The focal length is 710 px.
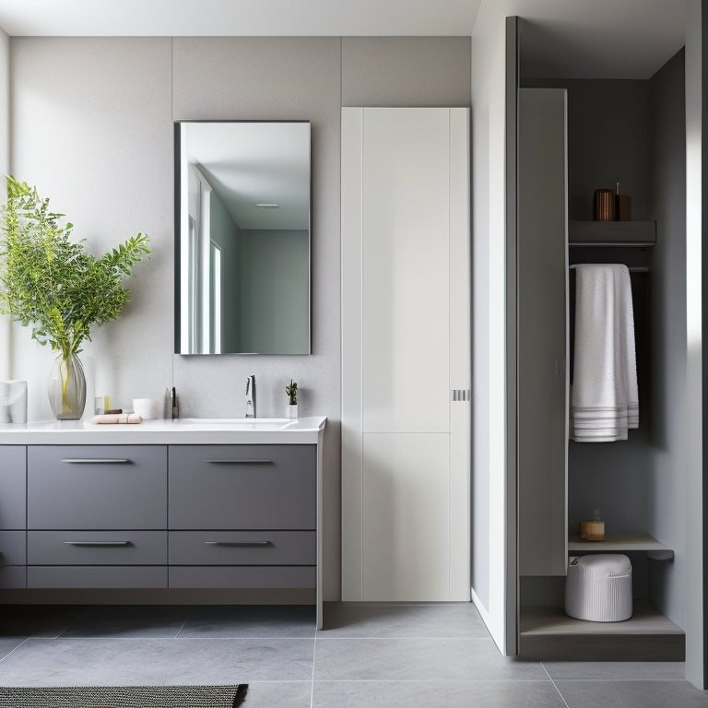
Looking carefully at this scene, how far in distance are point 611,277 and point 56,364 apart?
8.09ft

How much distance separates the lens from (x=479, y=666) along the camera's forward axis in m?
2.64

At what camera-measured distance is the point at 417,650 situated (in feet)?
9.19

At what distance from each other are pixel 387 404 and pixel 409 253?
0.71 meters

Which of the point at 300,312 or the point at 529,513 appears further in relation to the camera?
the point at 300,312

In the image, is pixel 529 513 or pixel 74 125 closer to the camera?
pixel 529 513

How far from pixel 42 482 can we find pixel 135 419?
0.44 meters

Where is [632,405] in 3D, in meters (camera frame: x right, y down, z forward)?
(1.17, 0.21, 2.99)

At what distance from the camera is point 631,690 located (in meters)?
2.48

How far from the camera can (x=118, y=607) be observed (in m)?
3.25

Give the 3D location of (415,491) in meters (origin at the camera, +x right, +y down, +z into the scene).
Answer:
(0.29, 0.64, 3.31)

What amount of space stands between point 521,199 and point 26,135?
92.2 inches

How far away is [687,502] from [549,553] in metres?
0.71

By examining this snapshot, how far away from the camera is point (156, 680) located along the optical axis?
2.50 meters

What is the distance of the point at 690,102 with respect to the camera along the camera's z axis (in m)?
2.27

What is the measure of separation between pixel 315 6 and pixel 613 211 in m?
1.58

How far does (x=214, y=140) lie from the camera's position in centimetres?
336

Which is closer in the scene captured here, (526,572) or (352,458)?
(526,572)

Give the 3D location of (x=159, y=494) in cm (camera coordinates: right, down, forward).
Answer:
(-79, 57, 288)

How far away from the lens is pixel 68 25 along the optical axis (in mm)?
3268

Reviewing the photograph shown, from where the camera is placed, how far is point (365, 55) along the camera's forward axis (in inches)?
134
